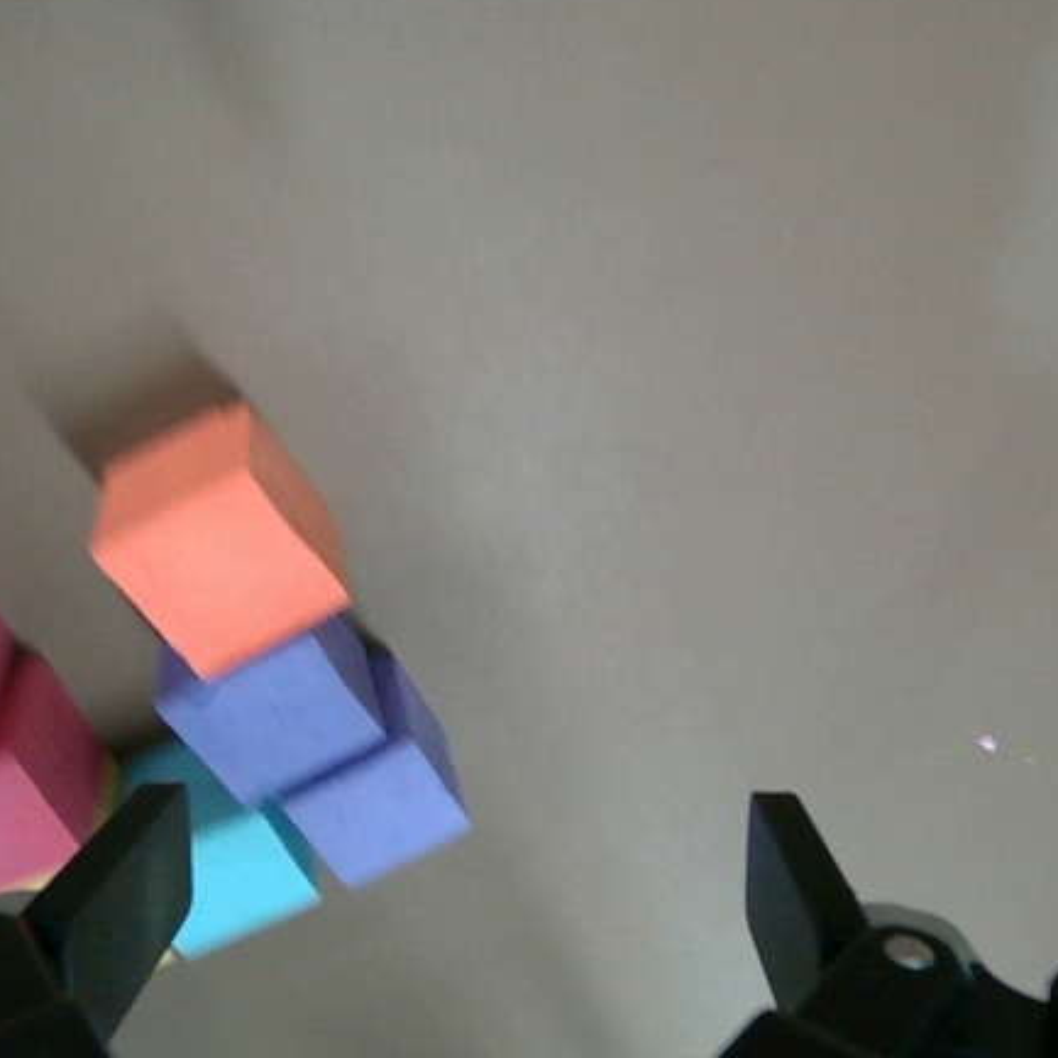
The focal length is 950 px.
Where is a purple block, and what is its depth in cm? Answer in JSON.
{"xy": [291, 714], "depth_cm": 34.8}
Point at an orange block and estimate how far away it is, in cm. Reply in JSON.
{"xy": [216, 533], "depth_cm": 30.1}
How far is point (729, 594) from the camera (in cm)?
45.8
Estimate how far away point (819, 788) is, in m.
0.547
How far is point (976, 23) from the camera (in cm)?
35.8
